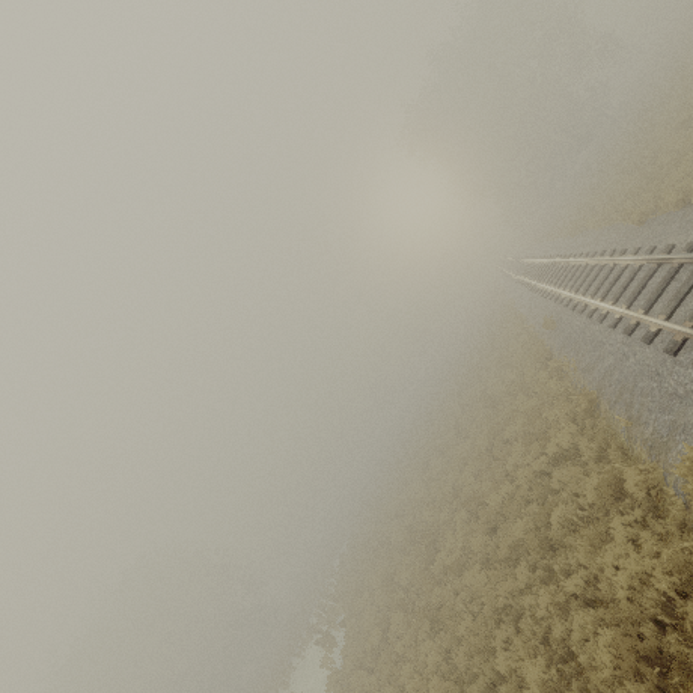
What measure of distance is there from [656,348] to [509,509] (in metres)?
5.18

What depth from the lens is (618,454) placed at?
8793 millimetres

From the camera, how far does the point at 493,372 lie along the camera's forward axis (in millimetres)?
24828

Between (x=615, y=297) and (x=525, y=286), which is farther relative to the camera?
(x=525, y=286)

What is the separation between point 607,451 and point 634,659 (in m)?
4.15

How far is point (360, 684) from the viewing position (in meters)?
15.6

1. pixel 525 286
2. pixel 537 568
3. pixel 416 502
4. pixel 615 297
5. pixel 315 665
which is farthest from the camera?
pixel 525 286

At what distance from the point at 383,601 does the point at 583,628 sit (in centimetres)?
1248

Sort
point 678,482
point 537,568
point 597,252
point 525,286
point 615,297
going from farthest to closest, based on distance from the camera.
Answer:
point 525,286
point 597,252
point 615,297
point 537,568
point 678,482

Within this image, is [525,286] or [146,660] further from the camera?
[146,660]

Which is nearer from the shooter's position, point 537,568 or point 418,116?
point 537,568

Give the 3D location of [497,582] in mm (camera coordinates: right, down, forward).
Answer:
(3527, 5336, 10901)

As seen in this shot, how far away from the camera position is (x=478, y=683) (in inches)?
351
